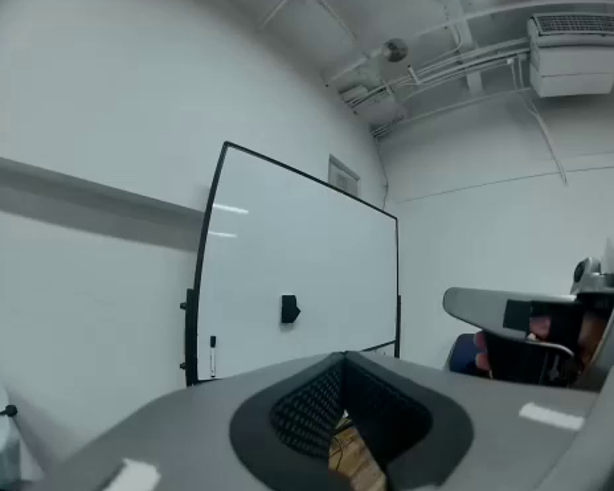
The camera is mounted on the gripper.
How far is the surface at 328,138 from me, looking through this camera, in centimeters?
155.7 centimeters
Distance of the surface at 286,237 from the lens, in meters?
0.853 meters
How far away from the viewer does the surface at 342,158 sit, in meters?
1.649 meters
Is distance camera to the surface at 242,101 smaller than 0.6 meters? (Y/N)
N
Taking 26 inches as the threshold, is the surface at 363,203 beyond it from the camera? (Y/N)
Y
